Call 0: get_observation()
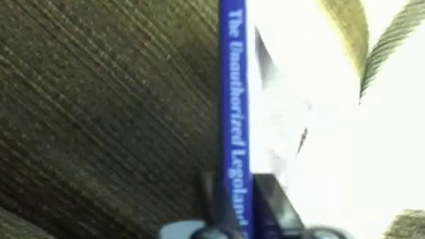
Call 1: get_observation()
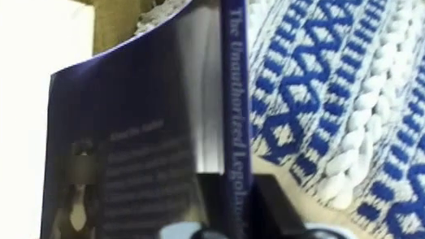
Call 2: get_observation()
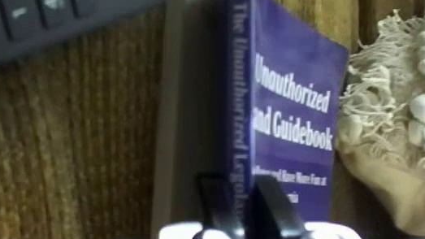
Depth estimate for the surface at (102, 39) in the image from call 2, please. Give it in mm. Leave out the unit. 170
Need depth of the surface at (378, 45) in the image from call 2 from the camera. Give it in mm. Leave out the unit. 405
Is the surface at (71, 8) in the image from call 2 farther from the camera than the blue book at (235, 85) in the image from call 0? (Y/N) N
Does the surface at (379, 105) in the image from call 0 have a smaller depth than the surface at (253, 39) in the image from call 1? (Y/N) Y
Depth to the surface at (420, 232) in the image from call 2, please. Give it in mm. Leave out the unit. 382
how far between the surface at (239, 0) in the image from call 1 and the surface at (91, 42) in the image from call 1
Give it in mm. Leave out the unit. 276
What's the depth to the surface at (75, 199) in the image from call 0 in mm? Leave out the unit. 229
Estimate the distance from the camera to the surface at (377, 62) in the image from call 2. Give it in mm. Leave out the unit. 386
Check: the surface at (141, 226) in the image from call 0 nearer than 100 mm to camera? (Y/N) N
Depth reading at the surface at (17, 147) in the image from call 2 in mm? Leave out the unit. 140
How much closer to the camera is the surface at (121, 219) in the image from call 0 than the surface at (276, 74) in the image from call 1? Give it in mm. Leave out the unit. 270
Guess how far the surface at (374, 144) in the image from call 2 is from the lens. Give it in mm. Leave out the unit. 345
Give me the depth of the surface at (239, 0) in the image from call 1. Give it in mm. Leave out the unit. 176
